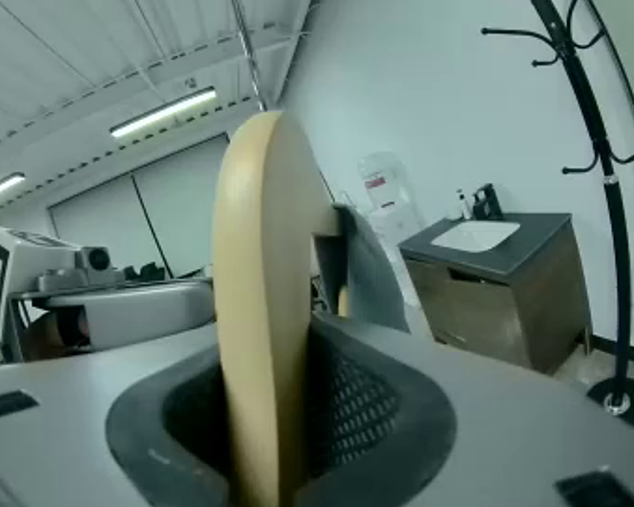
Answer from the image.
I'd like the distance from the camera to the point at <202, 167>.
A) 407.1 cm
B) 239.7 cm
A
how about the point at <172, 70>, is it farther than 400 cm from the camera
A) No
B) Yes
A
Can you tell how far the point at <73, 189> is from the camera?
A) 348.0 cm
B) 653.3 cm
A
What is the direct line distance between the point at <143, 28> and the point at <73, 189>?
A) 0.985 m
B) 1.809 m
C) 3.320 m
C
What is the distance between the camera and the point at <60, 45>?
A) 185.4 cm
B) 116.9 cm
B
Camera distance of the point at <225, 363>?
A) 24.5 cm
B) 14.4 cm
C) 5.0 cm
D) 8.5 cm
D
